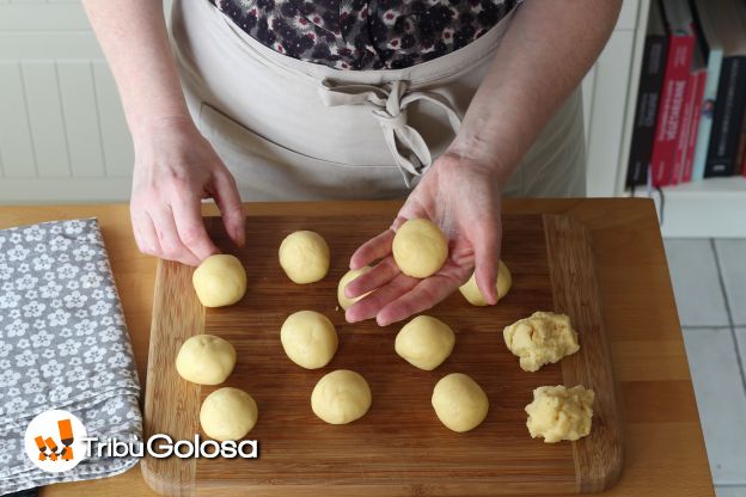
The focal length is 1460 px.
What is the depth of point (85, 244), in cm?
124.4
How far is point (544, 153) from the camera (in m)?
1.360
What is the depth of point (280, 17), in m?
1.209
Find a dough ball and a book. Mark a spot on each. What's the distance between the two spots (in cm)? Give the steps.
Dough ball: at (540, 339), depth ≈ 115.1 cm
Book: at (691, 111), depth ≈ 192.5 cm
Gap in the image plane ≈ 38.4 cm
Depth gap = 192.5 − 115.1 = 77.4 cm
Straight-line distance = √(gap in the image plane² + depth gap²) = √(38.4² + 77.4²) = 86.4 cm
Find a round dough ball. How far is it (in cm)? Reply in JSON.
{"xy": [341, 397], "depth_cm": 110.6}
